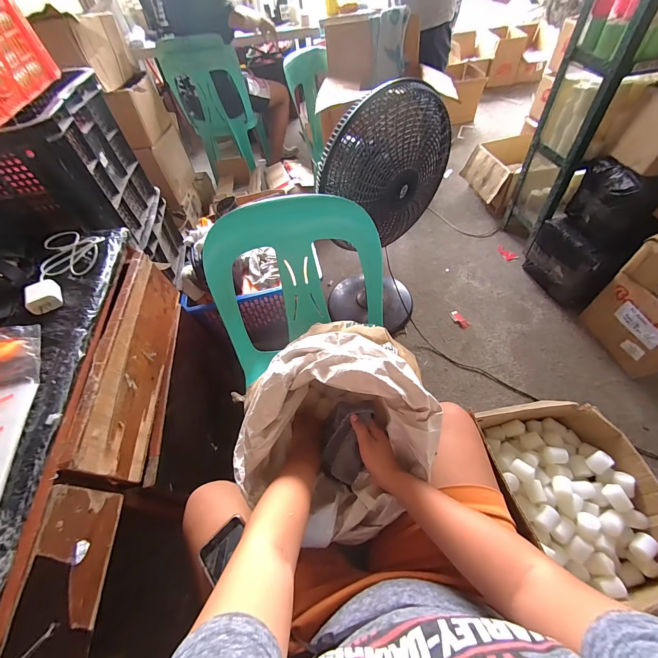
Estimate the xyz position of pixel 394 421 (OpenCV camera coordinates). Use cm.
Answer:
(10.5, 14.8, 48.9)

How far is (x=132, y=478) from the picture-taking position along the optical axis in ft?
1.614

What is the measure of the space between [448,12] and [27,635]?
2.022 metres

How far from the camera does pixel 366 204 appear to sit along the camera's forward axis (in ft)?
2.514

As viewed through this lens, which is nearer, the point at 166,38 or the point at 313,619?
the point at 313,619

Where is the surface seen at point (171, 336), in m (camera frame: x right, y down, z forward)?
(-0.336, 0.016, 0.667)

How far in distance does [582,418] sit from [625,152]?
909mm

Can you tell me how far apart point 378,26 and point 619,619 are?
1735 mm

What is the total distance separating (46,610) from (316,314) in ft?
2.194

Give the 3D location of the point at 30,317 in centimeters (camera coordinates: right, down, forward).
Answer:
(-48.4, -1.8, 51.2)

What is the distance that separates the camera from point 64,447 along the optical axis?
16.42 inches

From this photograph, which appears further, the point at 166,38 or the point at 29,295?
the point at 166,38

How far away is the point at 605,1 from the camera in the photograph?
945mm

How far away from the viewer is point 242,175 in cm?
184.0

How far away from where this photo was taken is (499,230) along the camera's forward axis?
5.232 feet

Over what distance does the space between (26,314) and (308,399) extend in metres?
0.524

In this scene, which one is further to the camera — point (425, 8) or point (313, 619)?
point (425, 8)

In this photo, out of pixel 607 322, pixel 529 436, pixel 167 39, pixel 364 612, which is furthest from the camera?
pixel 167 39

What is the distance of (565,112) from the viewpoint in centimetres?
113.9

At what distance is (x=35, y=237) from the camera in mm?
626

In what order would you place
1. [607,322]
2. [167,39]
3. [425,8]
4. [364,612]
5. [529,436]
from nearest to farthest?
[364,612] → [529,436] → [607,322] → [425,8] → [167,39]

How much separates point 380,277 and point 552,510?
0.629 metres

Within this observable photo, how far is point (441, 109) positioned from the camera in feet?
2.391
